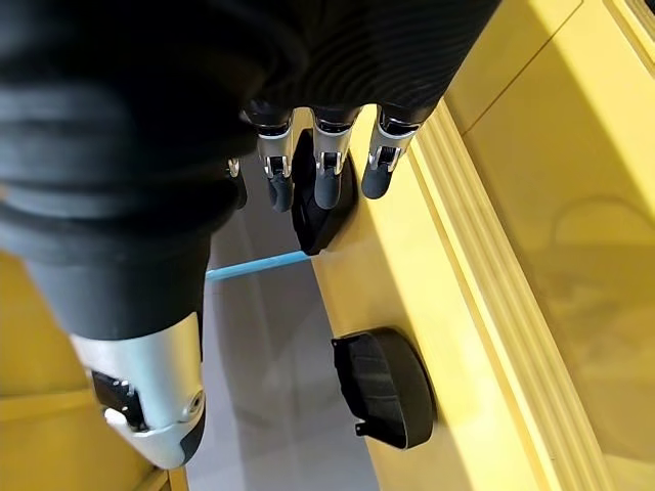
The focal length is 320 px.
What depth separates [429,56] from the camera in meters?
0.073

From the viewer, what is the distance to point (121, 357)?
68 mm

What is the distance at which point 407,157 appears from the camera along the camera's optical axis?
242mm

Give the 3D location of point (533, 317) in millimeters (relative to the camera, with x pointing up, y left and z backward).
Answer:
(-36, -141, -207)

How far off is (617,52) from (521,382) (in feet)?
1.362

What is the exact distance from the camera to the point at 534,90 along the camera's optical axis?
47.5 cm

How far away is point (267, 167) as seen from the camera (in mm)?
156

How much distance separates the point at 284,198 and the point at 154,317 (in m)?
0.121

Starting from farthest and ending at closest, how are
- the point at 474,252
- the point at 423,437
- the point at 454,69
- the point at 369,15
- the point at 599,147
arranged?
the point at 599,147 > the point at 423,437 > the point at 474,252 > the point at 454,69 > the point at 369,15

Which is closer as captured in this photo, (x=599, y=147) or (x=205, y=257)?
(x=205, y=257)

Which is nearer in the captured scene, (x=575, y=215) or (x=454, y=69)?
(x=454, y=69)

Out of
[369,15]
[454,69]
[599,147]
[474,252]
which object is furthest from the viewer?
[599,147]

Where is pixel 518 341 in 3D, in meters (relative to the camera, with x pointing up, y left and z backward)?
(-0.050, -0.128, -0.202)

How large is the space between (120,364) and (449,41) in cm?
9.9

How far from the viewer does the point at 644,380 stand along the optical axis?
45.5cm

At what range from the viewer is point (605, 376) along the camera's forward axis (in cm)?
51.3

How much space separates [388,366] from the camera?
0.288 metres

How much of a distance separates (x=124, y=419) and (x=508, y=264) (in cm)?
22.4

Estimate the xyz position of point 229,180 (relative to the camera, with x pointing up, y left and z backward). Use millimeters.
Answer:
(16, 17, -64)

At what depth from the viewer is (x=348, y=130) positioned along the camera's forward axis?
0.137 meters

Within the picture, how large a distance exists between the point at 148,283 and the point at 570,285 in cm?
64.3
